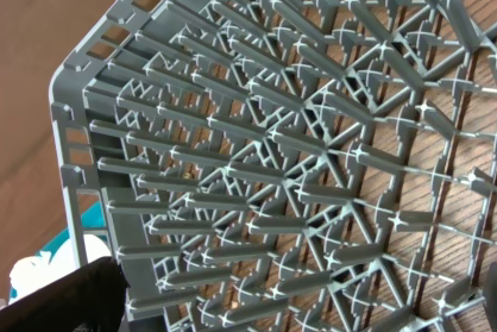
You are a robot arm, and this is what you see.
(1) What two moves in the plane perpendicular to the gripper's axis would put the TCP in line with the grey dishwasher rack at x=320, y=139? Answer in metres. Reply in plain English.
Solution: In the end effector's frame, pointing the fingers straight at the grey dishwasher rack at x=320, y=139 calls for a shift of 0.013 metres to the right and 0.081 metres down.
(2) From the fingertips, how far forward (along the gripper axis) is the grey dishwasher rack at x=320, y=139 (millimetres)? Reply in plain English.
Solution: In the gripper's forward direction, the gap from the tips to the grey dishwasher rack at x=320, y=139 measures 257 millimetres.
